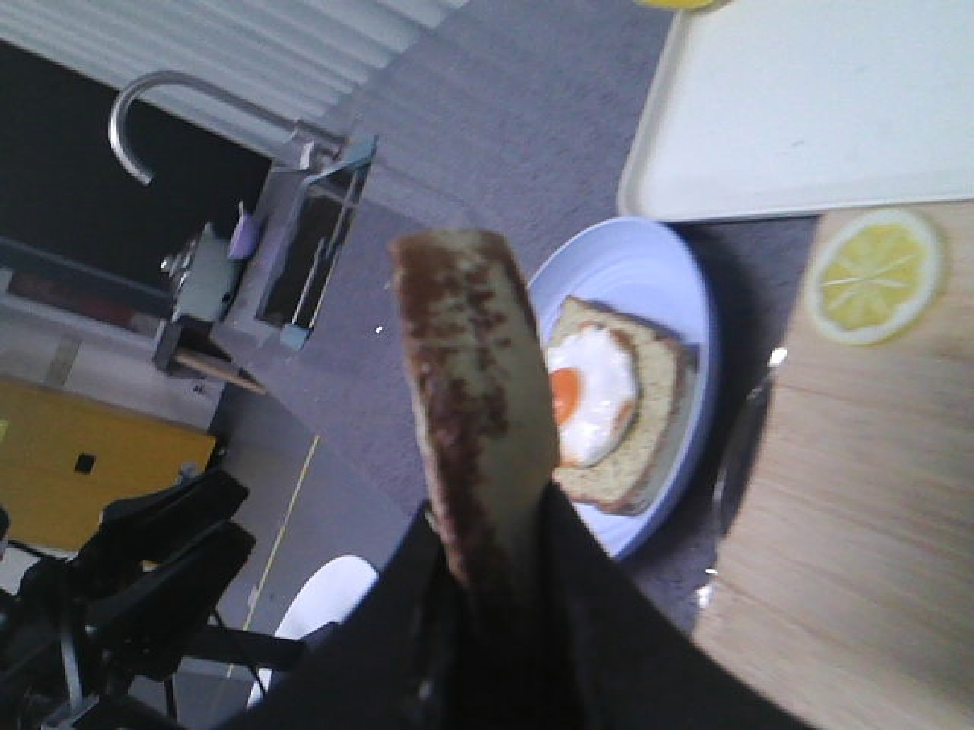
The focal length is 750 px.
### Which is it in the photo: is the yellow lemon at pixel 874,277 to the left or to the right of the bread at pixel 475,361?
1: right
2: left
1

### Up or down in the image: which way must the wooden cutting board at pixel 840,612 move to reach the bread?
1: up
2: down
1

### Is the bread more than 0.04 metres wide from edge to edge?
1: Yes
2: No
2

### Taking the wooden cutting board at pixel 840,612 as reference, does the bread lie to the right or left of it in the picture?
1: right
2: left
2

